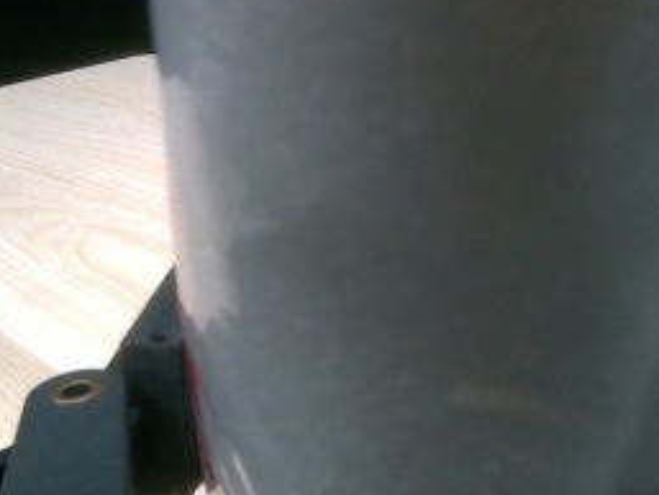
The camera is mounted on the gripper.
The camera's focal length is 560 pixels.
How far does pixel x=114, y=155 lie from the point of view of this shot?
~0.383m
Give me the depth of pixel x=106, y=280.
~0.246m
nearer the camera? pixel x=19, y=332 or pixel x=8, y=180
pixel x=19, y=332
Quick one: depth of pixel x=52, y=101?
~0.509m
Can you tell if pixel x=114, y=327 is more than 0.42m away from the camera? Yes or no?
no
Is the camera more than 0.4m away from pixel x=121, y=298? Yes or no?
no
